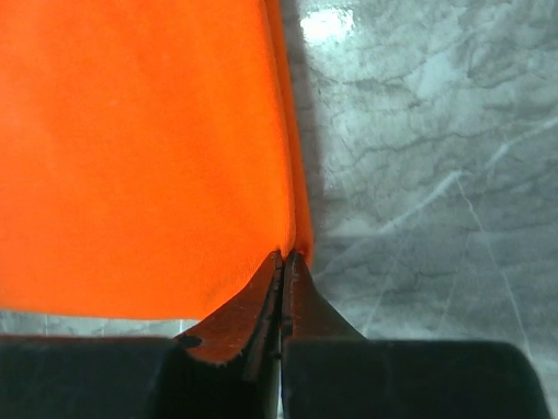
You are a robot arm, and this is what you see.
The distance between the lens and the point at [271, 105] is 131 millimetres.
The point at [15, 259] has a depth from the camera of 200 millimetres.
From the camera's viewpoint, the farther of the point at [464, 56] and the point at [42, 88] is the point at [42, 88].
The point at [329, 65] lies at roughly 128 millimetres from the camera.
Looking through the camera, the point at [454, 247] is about 132 millimetres away.
